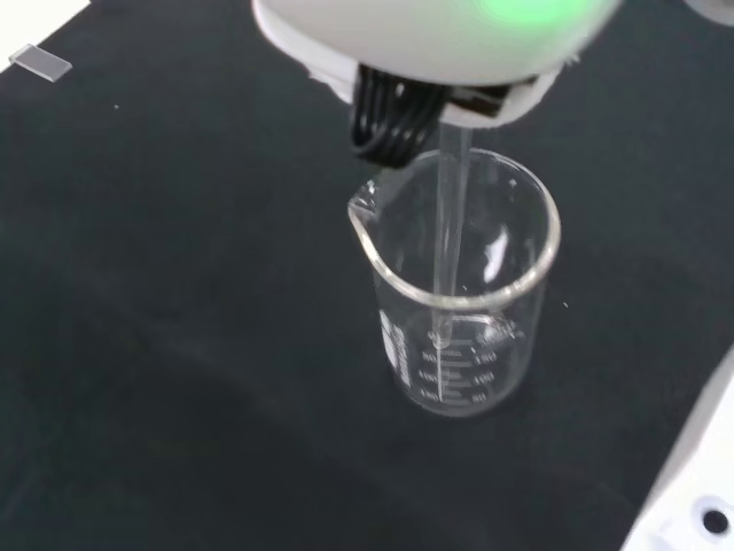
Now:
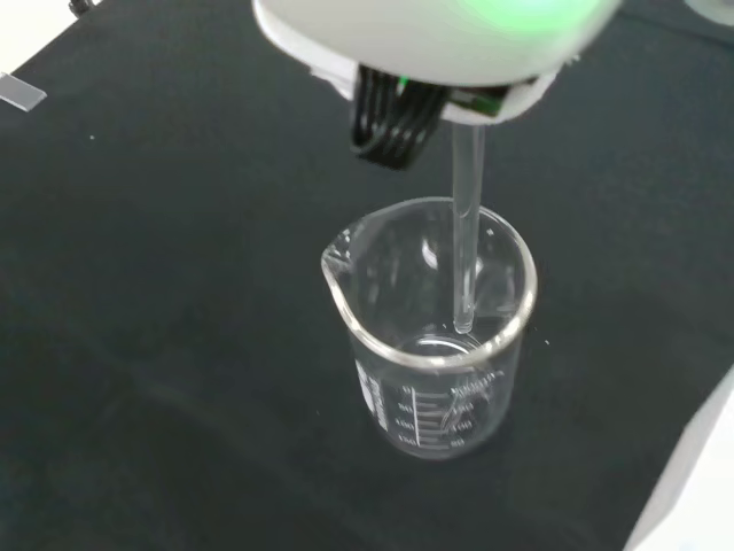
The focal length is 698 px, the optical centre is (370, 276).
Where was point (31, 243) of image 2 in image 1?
[55, 208]
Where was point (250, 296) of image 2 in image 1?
[272, 260]
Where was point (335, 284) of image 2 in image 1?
[363, 231]
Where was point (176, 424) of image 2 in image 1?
[199, 380]
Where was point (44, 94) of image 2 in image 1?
[69, 65]
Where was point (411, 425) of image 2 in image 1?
[434, 377]
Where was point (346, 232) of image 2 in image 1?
[370, 183]
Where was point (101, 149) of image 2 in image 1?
[124, 119]
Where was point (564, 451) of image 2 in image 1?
[583, 409]
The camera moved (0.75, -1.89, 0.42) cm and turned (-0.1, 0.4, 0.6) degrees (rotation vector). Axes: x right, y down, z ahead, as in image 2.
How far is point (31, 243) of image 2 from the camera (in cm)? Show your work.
Match in image 1: (55, 208)
Lens distortion: small
With the camera's turn undone = (55, 208) rotated by (0.1, -0.4, -0.6) degrees = (48, 210)
Parallax in y = 210 − 243 = -33 px
Pixels from centre = 210 − 276 = -66 px
Depth = (focal length × move down − pixels from centre × move ahead) ÷ parallax = (698 × (-1.89) − (-66) × 0.42) ÷ (-33) = (-1319.22 − (-27.72)) ÷ (-33) = -1291.5 ÷ (-33) = 39.1 cm
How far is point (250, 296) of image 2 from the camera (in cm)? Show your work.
Match in image 1: (272, 260)
Lens distortion: small
With the camera's turn undone = (272, 260) rotated by (0.1, -0.4, -0.6) degrees = (267, 260)
Parallax in y = 260 − 296 = -36 px
Pixels from centre = 260 − 276 = -16 px
Depth = (focal length × move down − pixels from centre × move ahead) ÷ parallax = (698 × (-1.89) − (-16) × 0.42) ÷ (-36) = (-1319.22 − (-6.72)) ÷ (-36) = -1312.5 ÷ (-36) = 36.5 cm
